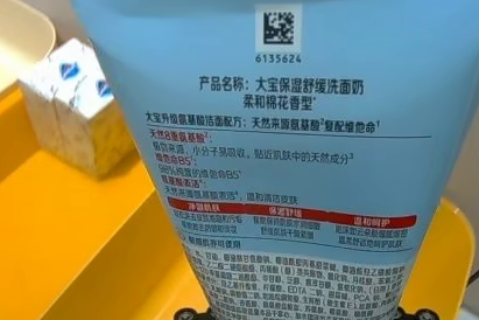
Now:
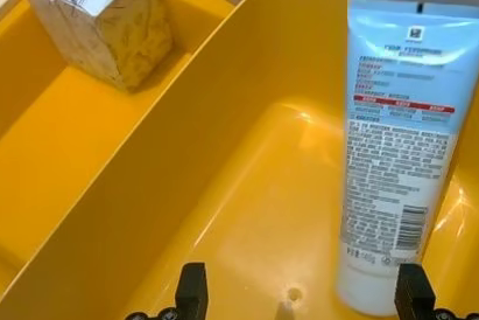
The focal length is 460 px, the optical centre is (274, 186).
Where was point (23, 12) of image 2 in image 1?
[15, 102]
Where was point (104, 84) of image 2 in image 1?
[74, 169]
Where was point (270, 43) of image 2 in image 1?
hidden
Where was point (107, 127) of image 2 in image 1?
[74, 209]
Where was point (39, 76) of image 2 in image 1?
[13, 157]
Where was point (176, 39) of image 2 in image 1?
hidden
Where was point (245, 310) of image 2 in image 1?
out of view
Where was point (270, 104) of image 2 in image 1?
hidden
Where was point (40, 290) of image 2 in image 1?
out of view
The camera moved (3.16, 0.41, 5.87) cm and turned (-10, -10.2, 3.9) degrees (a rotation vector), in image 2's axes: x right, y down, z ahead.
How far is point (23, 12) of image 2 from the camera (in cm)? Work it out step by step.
In image 1: (15, 102)
Lens distortion: small
Without the rotation = (15, 102) rotated by (10, 10.2, -3.9) degrees = (98, 41)
Parallax in x = 98 − 23 = 75 px
Pixels from centre = 98 − 274 = -176 px
Depth = (focal length × move right − pixels from centre × move ahead) ÷ parallax = (460 × 3.16 − (-176) × 5.87) ÷ 75 = (1453.6 − (-1033.12)) ÷ 75 = 2486.72 ÷ 75 = 33.2 cm
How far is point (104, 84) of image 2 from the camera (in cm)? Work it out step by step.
In image 1: (74, 169)
Lens distortion: small
Without the rotation = (74, 169) rotated by (10, 10.2, -3.9) degrees = (159, 101)
Parallax in x = 159 − 104 = 55 px
Pixels from centre = 159 − 274 = -115 px
Depth = (focal length × move right − pixels from centre × move ahead) ÷ parallax = (460 × 3.16 − (-115) × 5.87) ÷ 55 = (1453.6 − (-675.05)) ÷ 55 = 2128.65 ÷ 55 = 38.7 cm
